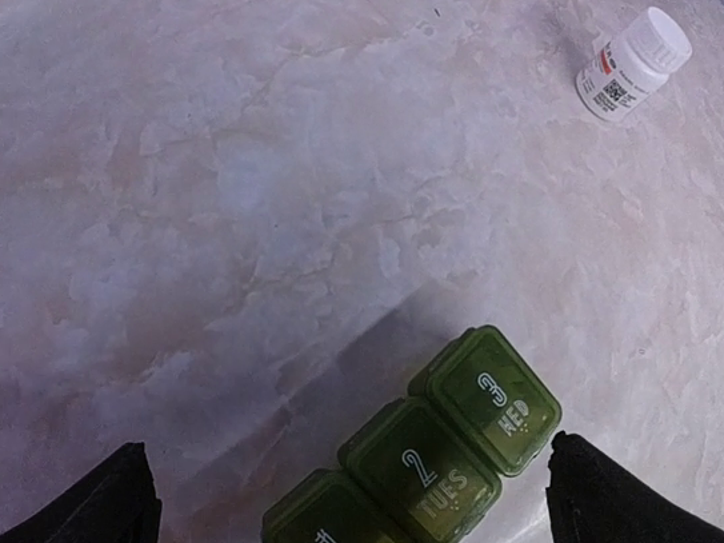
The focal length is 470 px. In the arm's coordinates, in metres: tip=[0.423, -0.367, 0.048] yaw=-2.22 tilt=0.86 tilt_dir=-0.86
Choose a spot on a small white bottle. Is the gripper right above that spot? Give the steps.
Small white bottle: at (639, 60)
Spot straight below the gripper: (335, 463)
Error right in the image ≈ 0.134 m
Error up in the image ≈ 0.147 m
Image right, in the arm's axes = (cos(yaw), sin(yaw)) = (cos(-2.22), sin(-2.22)) = (-0.605, -0.797)
Image up, in the arm's axes = (-sin(yaw), cos(yaw)) = (0.797, -0.605)
Move = error right * image right + error up * image up = 0.134 * (-0.605, -0.797) + 0.147 * (0.797, -0.605) = (0.036, -0.196) m
New position = tip + move = (0.423, -0.367) + (0.036, -0.196) = (0.459, -0.563) m
Length of the move = sqrt(0.036^2 + (-0.196)^2) = 0.199 m
Lined up (within 0.02 m)? 0.199 >= 0.02, so no
